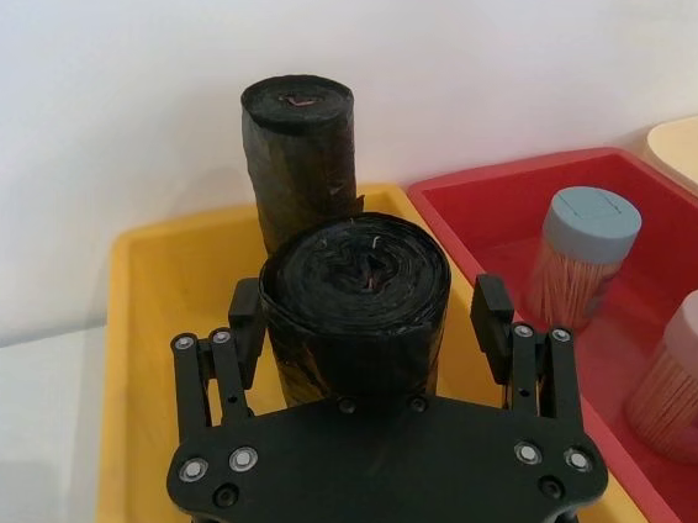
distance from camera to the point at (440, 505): 96 mm
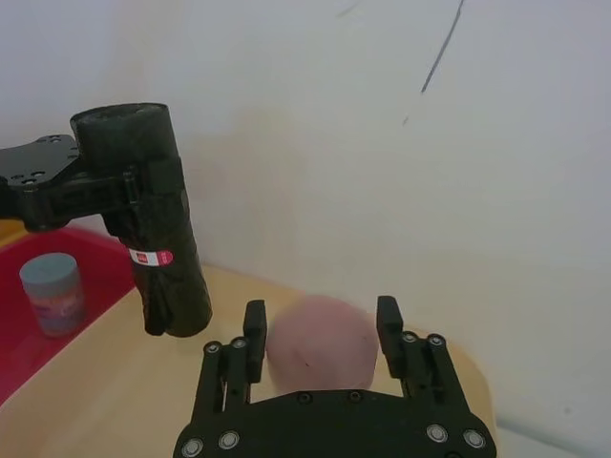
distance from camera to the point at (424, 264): 345 mm
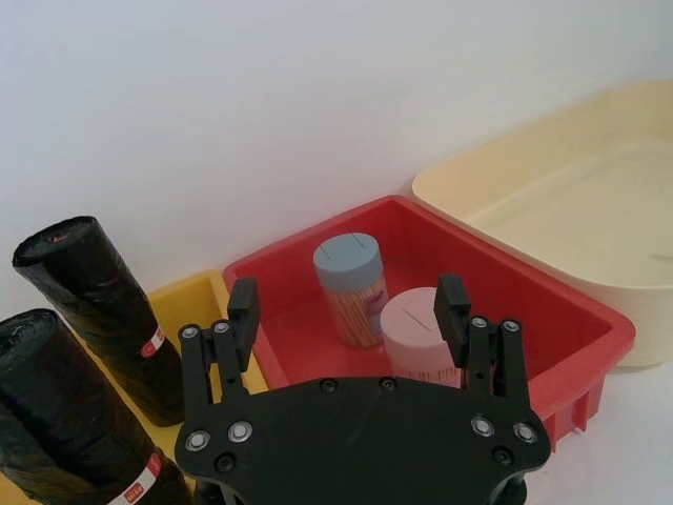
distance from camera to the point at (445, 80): 405 mm
